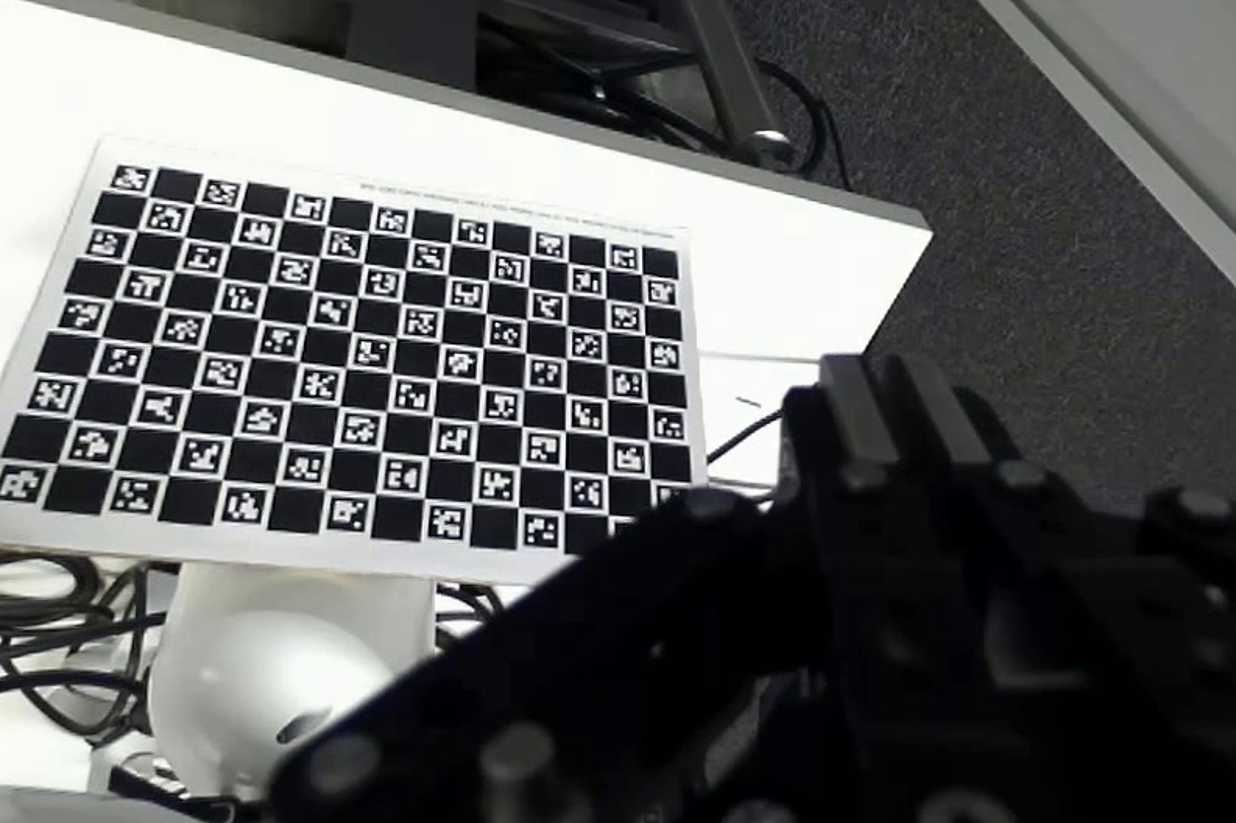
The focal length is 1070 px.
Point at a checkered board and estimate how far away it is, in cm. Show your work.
Pixel: (354, 377)
Opposite edges: (21, 338), (697, 412)
Size in pixels = √((697 − 21)² + (412 − 338)²) = 680 px
Actual size ≈ 29.7 cm
Depth = focal length × actual size / size in pixels = 1070 × 29.7 / 680 = 46.7 cm
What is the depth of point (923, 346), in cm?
175.7
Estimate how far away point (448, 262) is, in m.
0.54
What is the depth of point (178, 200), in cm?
50.9
